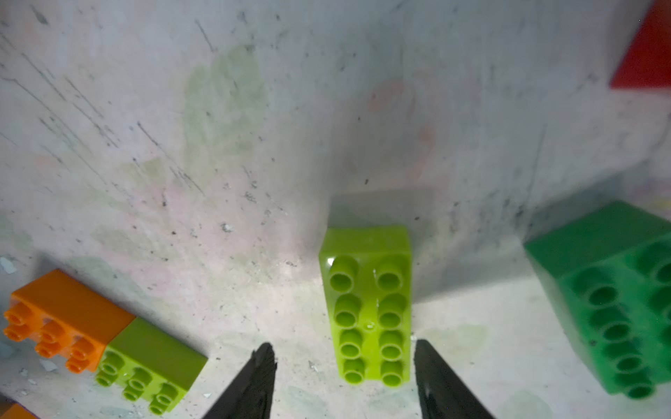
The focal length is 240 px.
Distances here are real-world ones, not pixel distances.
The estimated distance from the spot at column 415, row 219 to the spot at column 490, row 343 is 2.9 in.
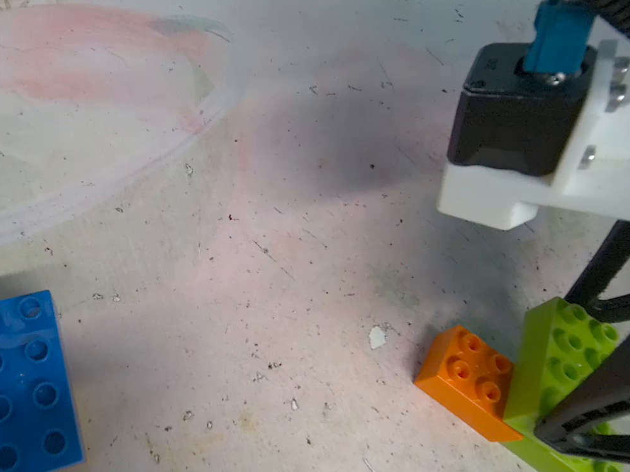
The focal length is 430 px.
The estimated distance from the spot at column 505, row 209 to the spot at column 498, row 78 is 1.5 in.
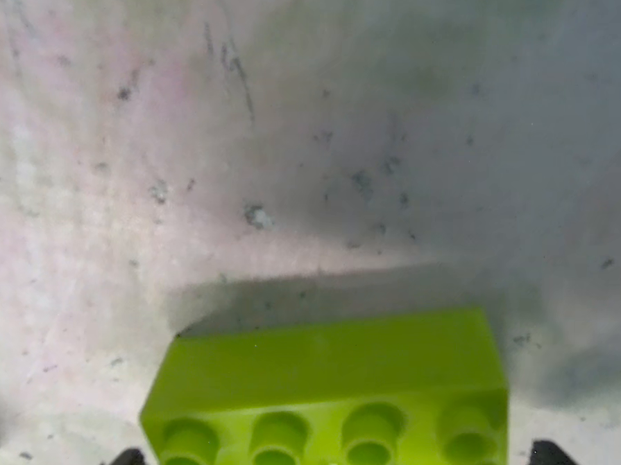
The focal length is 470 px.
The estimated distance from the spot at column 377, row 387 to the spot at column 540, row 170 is 1.7 in.
